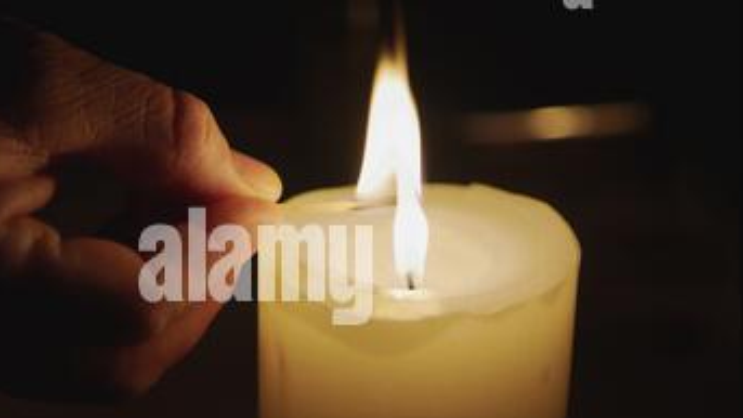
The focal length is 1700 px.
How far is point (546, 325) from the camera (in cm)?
36.1
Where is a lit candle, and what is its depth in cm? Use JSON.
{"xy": [421, 360], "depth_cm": 35.3}
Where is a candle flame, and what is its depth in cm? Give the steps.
Position in the image: (397, 163)
Edge pixels: (384, 53), (410, 286)
Apparent span = √((410 - 384)² + (286 - 53)²) = 234 px
True span ≈ 5.3 cm
Distance = focal length × true span / apparent span = 1700 × 5.3 / 234 = 38.5 cm
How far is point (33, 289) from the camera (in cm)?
38.3
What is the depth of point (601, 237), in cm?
50.8
